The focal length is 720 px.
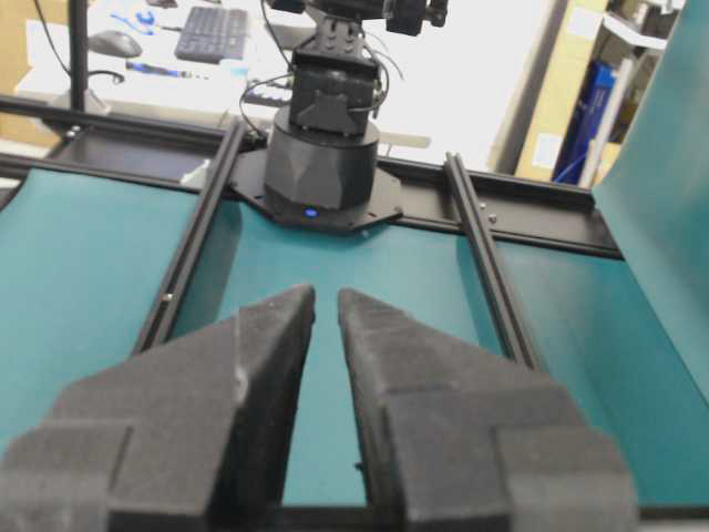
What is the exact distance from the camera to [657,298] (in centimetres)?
75.6

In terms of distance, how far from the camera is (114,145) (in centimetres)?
88.2

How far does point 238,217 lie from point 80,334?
9.86 inches

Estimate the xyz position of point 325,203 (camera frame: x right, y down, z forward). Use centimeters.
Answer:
(-2.8, -8.0, 79.0)

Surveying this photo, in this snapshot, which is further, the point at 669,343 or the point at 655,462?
the point at 669,343

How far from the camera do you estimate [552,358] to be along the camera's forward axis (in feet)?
2.161

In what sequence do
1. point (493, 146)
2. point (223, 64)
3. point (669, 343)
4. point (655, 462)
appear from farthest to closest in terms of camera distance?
point (493, 146) → point (223, 64) → point (669, 343) → point (655, 462)

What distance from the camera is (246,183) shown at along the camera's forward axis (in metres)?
0.818

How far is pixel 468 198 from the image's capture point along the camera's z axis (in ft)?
2.841

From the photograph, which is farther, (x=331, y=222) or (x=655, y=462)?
(x=331, y=222)

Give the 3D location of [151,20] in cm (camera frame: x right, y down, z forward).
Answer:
(-46.9, -60.2, 169.4)

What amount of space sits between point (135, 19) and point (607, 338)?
139.3 cm

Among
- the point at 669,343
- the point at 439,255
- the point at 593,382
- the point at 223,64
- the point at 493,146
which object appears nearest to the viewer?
the point at 593,382

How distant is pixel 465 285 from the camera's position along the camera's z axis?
29.15 inches

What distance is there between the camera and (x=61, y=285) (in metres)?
0.623

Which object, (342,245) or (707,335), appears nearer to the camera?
(707,335)

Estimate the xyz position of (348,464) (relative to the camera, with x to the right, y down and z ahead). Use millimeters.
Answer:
(-1, 133, 506)

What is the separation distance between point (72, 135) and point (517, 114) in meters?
1.767

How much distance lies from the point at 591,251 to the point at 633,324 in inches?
5.53

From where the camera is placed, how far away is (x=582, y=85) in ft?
7.752

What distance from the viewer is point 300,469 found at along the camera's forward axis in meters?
0.496

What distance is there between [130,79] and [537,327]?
3.327ft

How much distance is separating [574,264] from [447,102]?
1.544m
